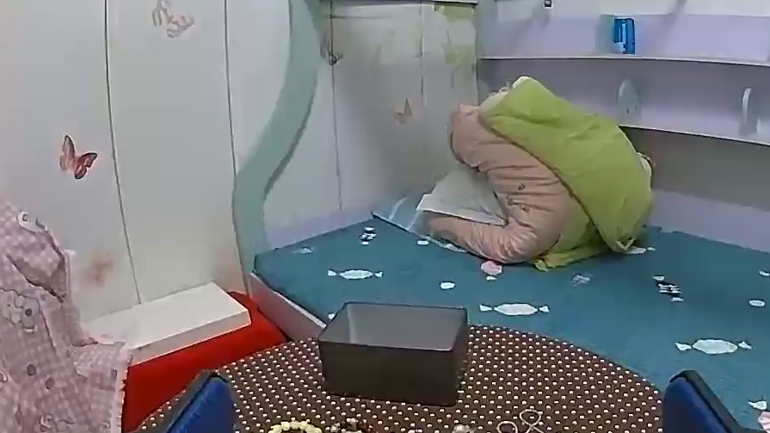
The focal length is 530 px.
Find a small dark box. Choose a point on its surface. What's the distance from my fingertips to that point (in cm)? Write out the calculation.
Where the fingertips would meet: pixel (452, 373), depth ≈ 12.9 cm
Small dark box: pixel (379, 351), depth ≈ 51.6 cm
Forward = object depth − fingertip depth = 51.6 − 12.9 = 38.7 cm
Right of the fingertips ≈ -6.9 cm
Down from the fingertips ≈ 8.7 cm
Total distance = √(forward² + right² + down²) = √(38.7² + (-6.9)² + 8.7²) = 40.3 cm
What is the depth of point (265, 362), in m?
0.611
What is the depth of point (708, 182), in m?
1.687
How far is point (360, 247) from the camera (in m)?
1.796
